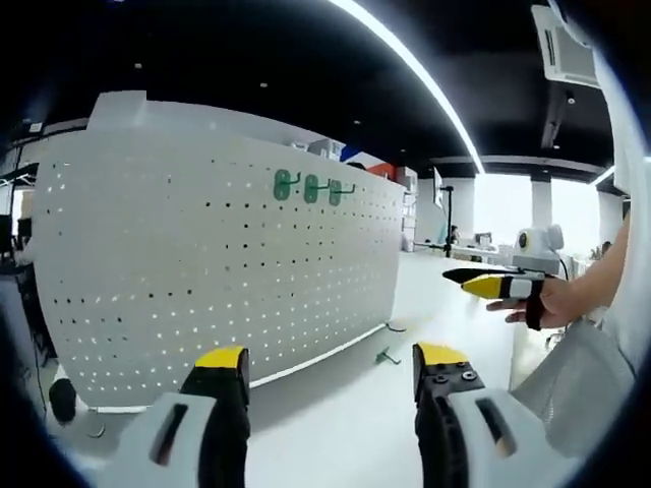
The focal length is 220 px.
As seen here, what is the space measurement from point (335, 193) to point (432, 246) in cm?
198.8

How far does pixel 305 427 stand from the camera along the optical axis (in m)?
0.215

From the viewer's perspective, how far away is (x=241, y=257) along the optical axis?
261 millimetres

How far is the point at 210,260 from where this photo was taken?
233mm

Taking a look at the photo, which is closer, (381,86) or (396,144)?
(381,86)

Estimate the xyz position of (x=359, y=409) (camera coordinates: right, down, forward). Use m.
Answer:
(0.046, 0.240, 0.254)

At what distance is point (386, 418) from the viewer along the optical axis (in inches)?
9.08

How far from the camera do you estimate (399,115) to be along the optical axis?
275.2cm

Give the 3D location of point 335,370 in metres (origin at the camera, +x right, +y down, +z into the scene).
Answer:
(0.011, 0.226, 0.352)

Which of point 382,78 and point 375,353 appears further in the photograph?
point 382,78

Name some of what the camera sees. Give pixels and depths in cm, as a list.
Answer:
- loose green hook (386,357): 39.4 cm
- white table (335,427): 21.8 cm
- white pegboard (213,254): 23.5 cm

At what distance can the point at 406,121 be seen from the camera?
2903 millimetres

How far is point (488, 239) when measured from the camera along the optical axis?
3.140m

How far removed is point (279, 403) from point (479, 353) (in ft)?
1.424

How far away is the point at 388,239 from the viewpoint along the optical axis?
0.493m

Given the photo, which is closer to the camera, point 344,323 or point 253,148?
point 253,148

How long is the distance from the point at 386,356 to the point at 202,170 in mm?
447

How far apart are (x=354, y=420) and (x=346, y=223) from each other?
0.327 metres
